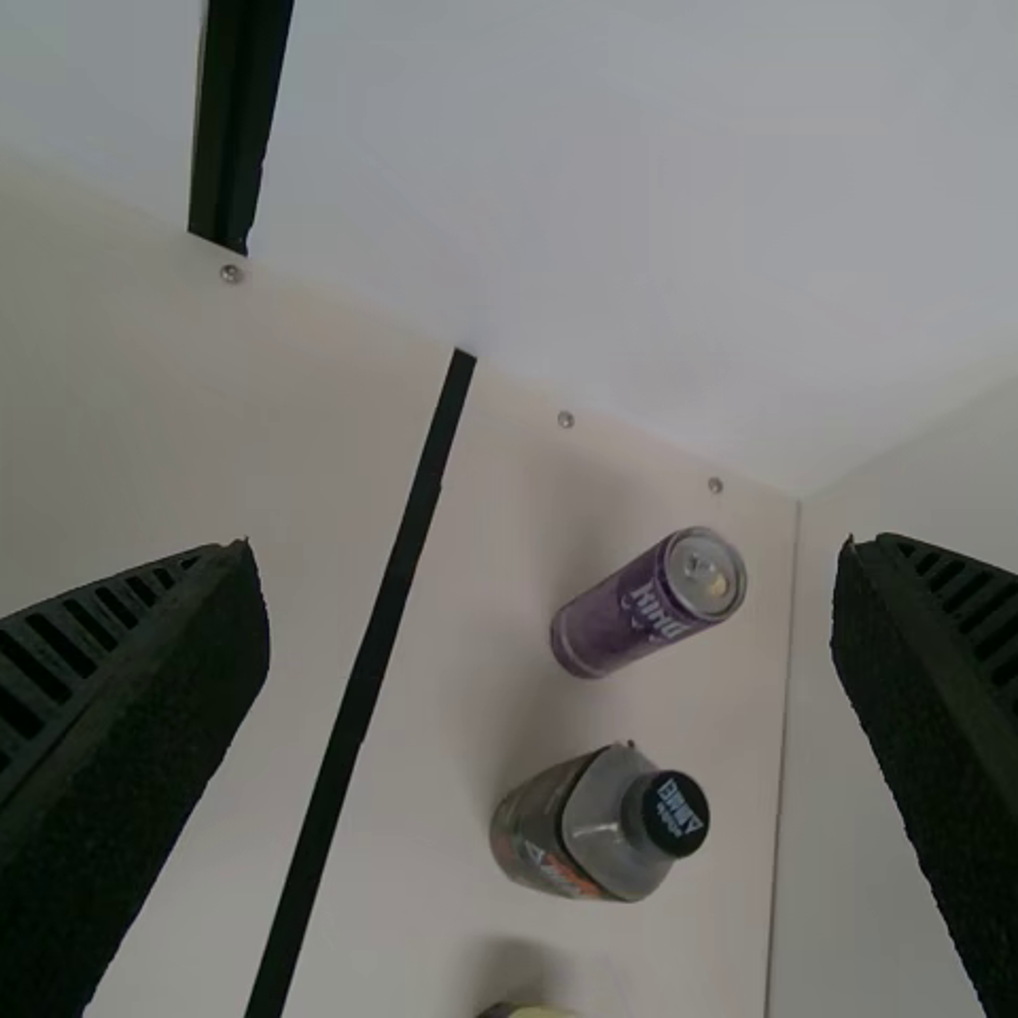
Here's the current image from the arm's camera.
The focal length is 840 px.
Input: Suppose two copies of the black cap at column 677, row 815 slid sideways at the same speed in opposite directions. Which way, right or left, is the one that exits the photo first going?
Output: right
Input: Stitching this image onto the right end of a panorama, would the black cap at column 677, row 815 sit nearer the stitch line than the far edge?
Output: no
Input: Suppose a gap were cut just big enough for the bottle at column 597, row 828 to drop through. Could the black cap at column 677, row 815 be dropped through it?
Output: yes
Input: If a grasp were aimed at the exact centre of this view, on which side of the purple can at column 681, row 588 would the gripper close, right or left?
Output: left
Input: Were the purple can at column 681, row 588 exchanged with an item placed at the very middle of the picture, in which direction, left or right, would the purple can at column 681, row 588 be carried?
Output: left
